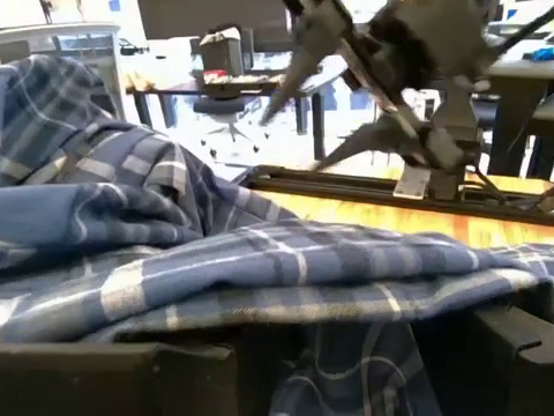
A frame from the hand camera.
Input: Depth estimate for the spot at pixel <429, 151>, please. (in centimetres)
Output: Roughly 28.6 centimetres.
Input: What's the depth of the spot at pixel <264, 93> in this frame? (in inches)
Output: Roughly 84.6 inches.
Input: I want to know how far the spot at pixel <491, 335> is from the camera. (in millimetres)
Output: Roughly 59 millimetres.
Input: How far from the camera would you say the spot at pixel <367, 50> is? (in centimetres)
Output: Roughly 25.8 centimetres.
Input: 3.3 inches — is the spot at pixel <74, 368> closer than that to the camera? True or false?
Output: True.
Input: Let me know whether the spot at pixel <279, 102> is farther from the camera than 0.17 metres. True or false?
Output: True.
